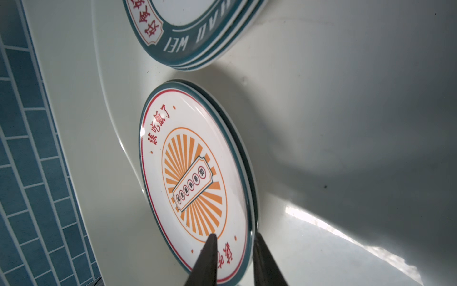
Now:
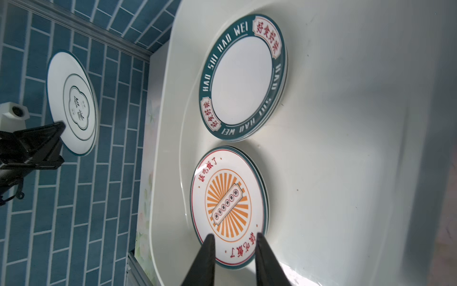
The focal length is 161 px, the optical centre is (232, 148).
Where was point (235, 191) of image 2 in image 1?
[201, 169]
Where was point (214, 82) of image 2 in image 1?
out of view
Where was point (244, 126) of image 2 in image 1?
[207, 24]
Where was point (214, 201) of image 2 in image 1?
[174, 178]
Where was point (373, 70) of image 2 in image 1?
out of view
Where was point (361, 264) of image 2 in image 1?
out of view
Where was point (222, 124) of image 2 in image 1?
[165, 26]
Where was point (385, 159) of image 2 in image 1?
out of view
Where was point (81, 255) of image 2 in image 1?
[51, 214]
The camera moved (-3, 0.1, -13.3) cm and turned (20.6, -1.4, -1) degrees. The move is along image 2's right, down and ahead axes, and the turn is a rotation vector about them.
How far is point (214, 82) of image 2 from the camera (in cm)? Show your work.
In image 1: out of view, so can't triangulate
Estimated depth ≈ 30.5 cm
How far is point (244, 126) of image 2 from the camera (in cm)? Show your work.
In image 1: (207, 24)
Lens distortion: small, but non-square pixels can throw off triangulation
Estimated depth ≈ 24.4 cm
